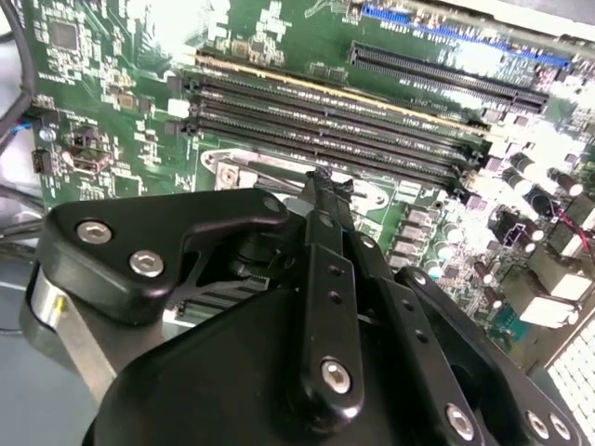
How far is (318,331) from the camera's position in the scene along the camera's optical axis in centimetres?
7.0

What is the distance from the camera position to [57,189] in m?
0.21

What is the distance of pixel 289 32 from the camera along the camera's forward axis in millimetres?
163

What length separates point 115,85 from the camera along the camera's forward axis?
0.590ft

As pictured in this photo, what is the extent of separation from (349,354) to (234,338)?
2.2cm

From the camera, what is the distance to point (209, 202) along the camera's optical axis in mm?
100

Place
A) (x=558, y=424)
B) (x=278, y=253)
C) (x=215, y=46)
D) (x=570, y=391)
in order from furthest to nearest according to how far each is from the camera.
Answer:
1. (x=570, y=391)
2. (x=215, y=46)
3. (x=278, y=253)
4. (x=558, y=424)

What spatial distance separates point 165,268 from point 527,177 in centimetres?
18.1

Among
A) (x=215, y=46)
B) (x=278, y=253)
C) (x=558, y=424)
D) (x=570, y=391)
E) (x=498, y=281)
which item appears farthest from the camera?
(x=498, y=281)

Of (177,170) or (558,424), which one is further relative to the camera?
(177,170)

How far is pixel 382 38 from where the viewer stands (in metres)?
0.16

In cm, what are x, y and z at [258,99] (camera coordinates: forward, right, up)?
(17.4, -1.7, 5.7)

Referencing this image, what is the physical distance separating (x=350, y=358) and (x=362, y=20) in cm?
14.6

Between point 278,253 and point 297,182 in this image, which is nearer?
point 278,253

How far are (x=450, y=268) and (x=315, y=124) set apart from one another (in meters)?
0.12

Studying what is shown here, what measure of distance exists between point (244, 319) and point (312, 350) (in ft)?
0.06

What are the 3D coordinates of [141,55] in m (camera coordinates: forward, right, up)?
(0.172, -0.072, 0.078)

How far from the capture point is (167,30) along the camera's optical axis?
0.544 feet

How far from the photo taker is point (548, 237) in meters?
0.21

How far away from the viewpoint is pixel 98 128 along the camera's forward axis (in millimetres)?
192

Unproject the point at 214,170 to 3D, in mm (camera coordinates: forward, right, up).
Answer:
(198, -44, 27)

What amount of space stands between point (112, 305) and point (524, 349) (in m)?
0.24
